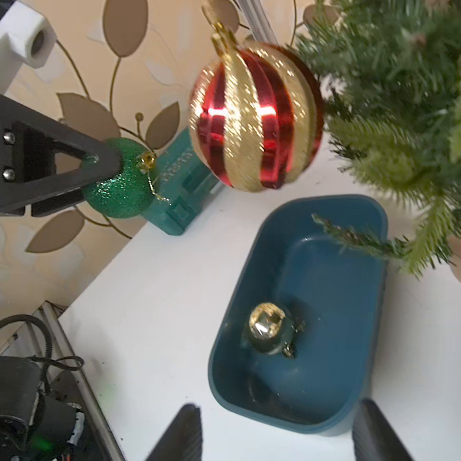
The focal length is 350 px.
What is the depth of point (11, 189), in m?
0.215
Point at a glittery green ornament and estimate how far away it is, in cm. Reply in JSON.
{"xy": [119, 197], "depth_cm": 24.6}
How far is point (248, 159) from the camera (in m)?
0.183
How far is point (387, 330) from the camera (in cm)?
37.7
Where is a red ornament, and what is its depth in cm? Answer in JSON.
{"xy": [256, 115], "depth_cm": 17.3}
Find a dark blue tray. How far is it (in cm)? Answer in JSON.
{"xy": [301, 394], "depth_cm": 37.3}
